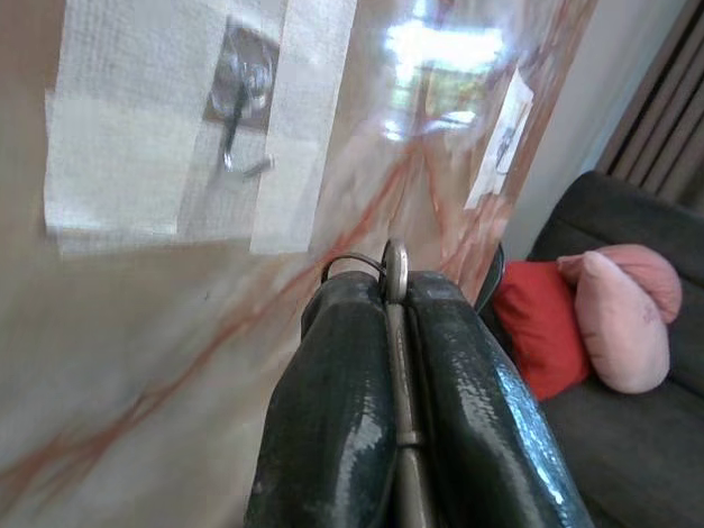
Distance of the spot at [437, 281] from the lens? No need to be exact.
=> Depth: 0.09 m.
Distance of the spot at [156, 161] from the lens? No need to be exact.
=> Depth: 0.11 m.
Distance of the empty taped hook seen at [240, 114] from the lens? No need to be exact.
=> Depth: 0.12 m.
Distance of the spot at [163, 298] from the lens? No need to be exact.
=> Depth: 0.13 m.
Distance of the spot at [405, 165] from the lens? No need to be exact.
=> Depth: 0.23 m.
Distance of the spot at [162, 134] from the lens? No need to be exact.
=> Depth: 0.11 m.
